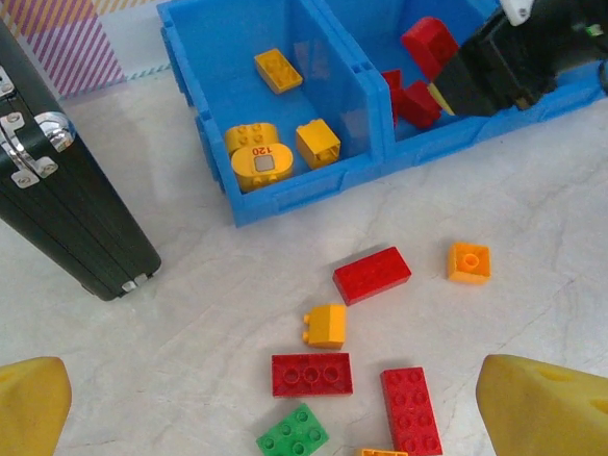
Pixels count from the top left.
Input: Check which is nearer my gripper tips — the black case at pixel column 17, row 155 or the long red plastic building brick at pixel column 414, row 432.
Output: The black case
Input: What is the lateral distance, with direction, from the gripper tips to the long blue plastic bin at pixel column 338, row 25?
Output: 7 cm to the right
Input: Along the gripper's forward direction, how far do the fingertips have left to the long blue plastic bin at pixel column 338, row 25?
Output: 37 cm
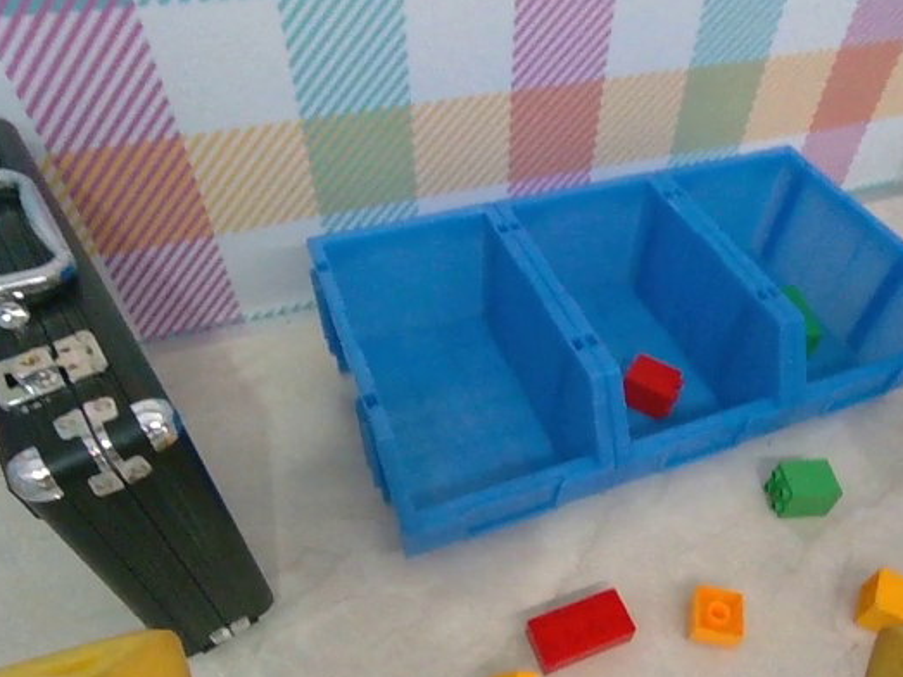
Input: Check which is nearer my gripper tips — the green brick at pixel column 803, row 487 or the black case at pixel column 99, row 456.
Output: The black case
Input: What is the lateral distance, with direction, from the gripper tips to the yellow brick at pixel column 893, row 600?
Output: 24 cm to the right
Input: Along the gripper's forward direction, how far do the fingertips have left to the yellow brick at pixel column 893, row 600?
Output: 27 cm
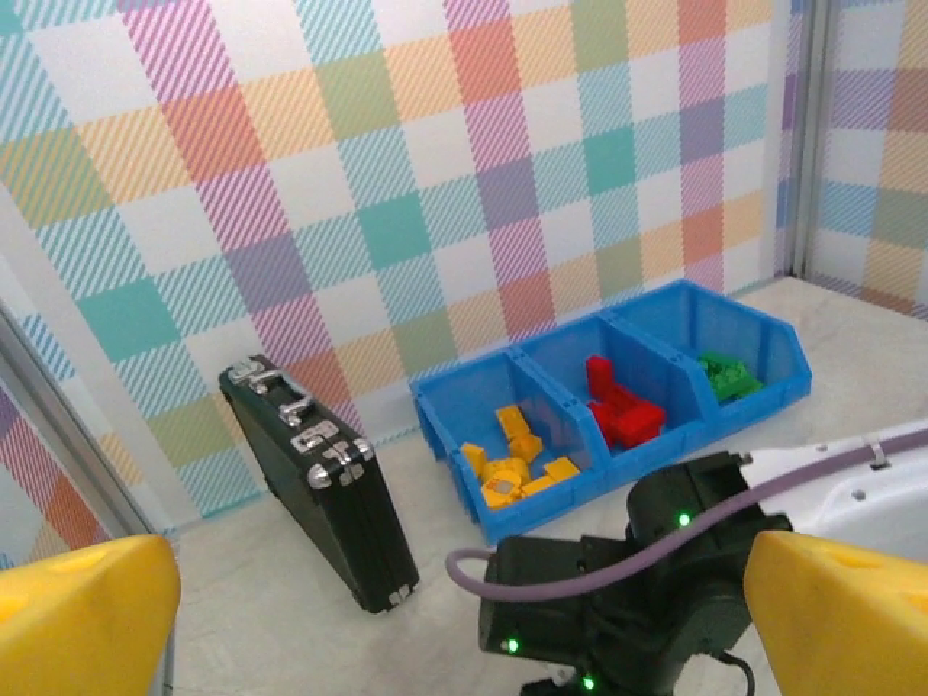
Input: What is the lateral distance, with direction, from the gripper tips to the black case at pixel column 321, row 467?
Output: 12 cm to the left
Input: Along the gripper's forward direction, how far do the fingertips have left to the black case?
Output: 33 cm
